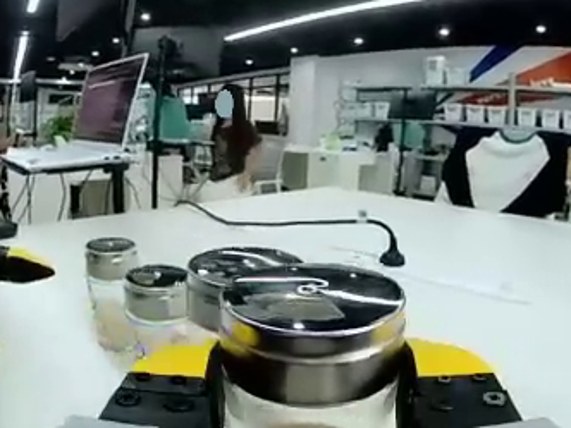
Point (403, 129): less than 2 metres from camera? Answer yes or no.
No.
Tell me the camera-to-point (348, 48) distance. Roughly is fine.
Looks like 5.4 metres.
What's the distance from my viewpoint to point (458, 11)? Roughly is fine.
The camera is 4.1 metres from point (458, 11).
